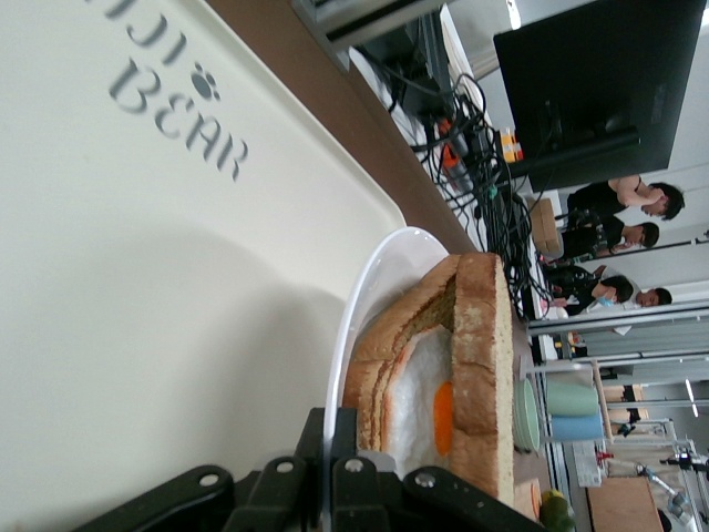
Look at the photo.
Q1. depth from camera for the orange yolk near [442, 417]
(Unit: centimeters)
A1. around 20cm

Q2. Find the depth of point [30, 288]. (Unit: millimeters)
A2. around 142mm

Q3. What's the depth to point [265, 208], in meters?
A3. around 0.26m

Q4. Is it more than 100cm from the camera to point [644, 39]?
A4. nope

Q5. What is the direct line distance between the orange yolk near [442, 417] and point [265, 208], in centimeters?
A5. around 16cm

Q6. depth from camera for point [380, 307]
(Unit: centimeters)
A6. around 22cm

